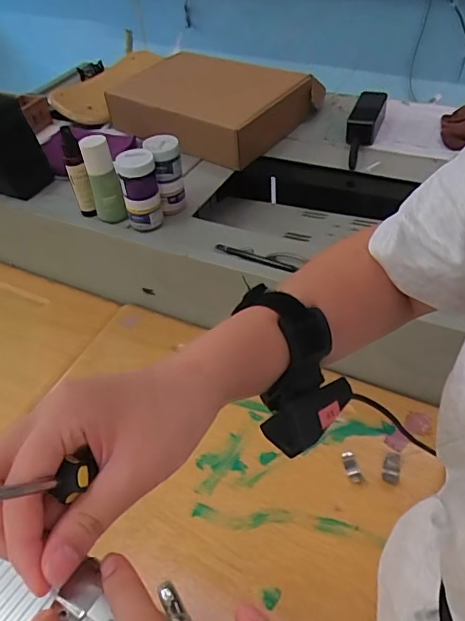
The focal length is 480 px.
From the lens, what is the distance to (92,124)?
1.01 m

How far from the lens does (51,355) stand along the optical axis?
2.631 feet

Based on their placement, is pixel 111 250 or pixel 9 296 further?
pixel 9 296

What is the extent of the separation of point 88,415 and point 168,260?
53.1cm

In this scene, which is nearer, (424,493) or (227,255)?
(424,493)

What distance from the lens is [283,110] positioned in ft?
2.94

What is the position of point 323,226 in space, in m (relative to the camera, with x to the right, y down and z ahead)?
(0.163, -0.150, 0.852)

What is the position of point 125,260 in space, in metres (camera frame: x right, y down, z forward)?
(-0.175, -0.081, 0.777)

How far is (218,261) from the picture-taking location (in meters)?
0.70

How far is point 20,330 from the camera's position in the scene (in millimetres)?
844

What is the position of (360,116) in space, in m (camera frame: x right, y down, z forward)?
(0.240, -0.361, 0.887)

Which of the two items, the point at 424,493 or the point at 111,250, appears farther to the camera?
the point at 111,250

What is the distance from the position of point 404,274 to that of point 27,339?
2.272ft

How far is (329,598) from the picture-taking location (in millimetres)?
516

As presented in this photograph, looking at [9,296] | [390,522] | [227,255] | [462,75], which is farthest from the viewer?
[462,75]

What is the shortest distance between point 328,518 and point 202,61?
3.028 ft

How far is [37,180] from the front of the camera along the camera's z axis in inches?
33.84

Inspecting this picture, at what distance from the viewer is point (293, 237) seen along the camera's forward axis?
82.9 cm

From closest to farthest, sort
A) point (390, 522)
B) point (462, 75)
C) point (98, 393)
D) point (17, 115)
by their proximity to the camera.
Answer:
point (98, 393) → point (390, 522) → point (17, 115) → point (462, 75)

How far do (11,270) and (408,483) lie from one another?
79.4 centimetres

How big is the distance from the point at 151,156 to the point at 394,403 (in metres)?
0.51

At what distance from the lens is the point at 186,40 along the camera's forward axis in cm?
213.2

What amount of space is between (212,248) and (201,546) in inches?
15.89
